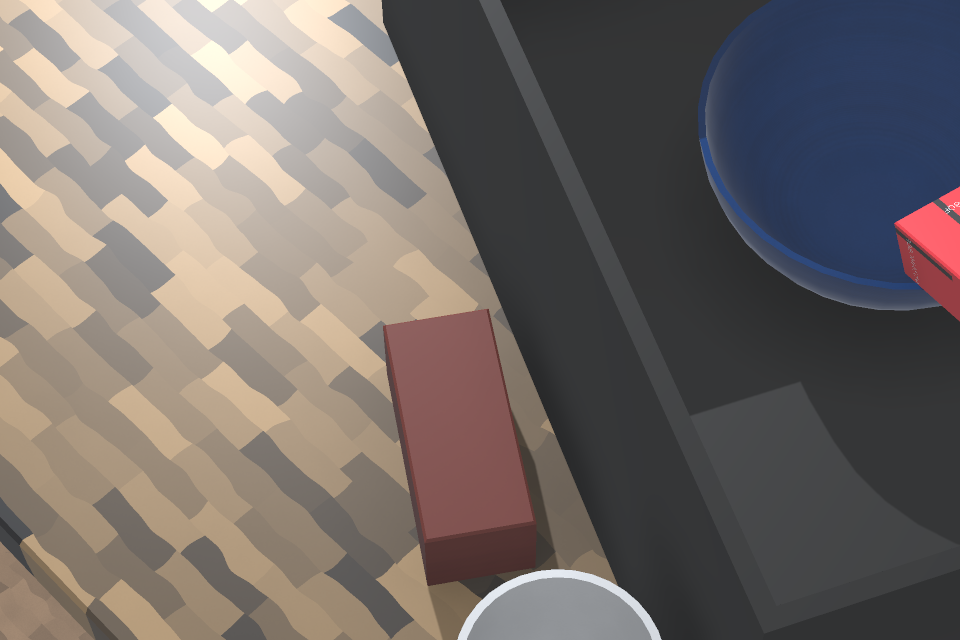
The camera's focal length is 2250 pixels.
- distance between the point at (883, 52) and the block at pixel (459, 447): 27 cm
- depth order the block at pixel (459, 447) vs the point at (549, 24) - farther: The point at (549, 24)
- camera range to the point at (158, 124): 99 cm
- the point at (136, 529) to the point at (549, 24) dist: 30 cm
